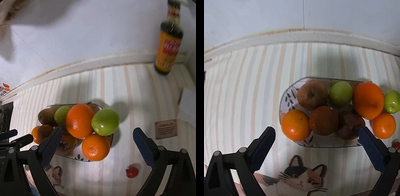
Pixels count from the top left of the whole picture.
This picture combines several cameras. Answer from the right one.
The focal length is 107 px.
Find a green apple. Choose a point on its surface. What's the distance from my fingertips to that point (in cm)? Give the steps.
Where the fingertips would meet: pixel (316, 124), depth ≈ 13.1 cm
Green apple: pixel (340, 94), depth ≈ 21.4 cm
Ahead = object depth - fingertip depth = 21.4 - 13.1 = 8.3 cm
Right of the fingertips ≈ 4.9 cm
Down from the fingertips ≈ -3.9 cm
Straight-line distance = √(ahead² + right² + down²) = √(8.3² + 4.9² + (-3.9)²) = 10.4 cm
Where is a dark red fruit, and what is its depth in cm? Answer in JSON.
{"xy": [351, 125], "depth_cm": 18.6}
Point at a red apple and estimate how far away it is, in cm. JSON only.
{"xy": [312, 95], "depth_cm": 19.7}
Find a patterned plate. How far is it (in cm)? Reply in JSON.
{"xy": [288, 93], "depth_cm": 24.1}
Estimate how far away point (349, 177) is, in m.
0.220
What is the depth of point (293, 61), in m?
0.289
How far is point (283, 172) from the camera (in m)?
0.216
